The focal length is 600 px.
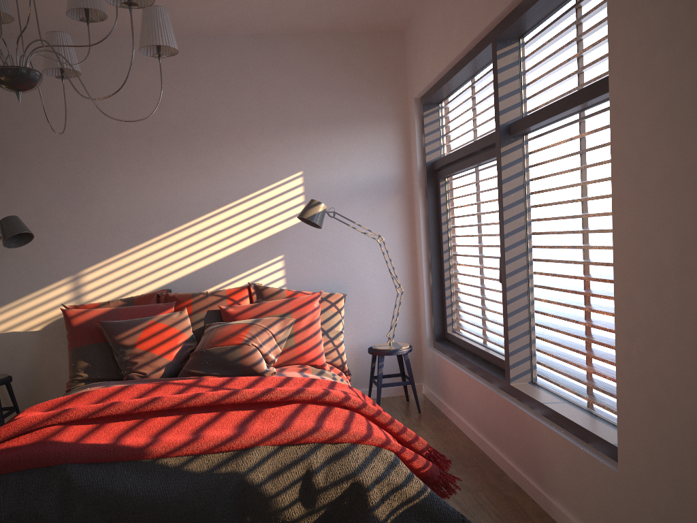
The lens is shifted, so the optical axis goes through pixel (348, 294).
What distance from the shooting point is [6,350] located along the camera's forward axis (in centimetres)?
455

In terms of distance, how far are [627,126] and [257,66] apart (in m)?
3.32

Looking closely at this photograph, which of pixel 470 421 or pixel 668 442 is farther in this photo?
pixel 470 421

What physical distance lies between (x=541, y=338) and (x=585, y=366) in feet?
1.43

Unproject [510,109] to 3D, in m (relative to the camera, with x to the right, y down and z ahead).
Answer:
(0.85, -0.97, 3.15)

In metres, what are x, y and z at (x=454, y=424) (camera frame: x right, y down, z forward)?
(0.73, 0.89, 4.14)

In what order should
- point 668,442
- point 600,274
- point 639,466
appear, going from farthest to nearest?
point 600,274 → point 639,466 → point 668,442

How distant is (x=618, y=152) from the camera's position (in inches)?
80.1

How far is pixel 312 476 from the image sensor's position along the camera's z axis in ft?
8.38

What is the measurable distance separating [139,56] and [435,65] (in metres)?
2.21

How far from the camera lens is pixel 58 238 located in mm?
4531

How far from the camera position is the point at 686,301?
1758 mm

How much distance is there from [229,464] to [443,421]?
6.71ft

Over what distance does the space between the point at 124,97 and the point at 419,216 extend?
2407mm

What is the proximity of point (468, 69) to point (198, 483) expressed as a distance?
280cm

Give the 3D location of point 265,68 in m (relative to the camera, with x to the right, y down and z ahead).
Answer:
(-0.64, -1.74, 4.63)

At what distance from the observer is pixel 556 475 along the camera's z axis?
2687 millimetres

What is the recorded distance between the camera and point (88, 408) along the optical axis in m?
2.71

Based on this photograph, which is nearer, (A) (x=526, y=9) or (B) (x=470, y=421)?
(A) (x=526, y=9)

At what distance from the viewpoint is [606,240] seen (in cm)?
246

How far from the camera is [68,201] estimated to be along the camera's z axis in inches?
178

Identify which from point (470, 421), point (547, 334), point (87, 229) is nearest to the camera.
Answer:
point (547, 334)

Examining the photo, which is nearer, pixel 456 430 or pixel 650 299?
pixel 650 299
